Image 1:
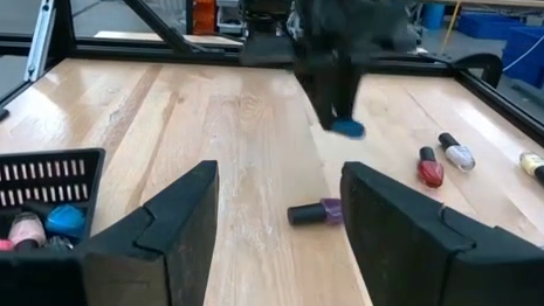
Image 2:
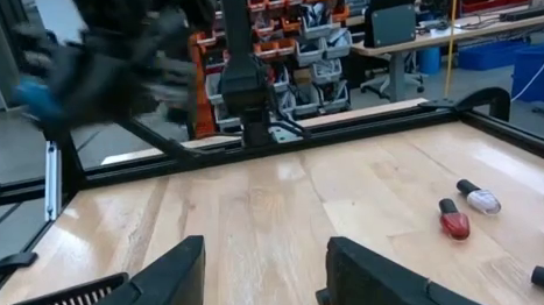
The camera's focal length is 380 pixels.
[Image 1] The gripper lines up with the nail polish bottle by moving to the left.
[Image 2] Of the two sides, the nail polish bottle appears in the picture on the right.
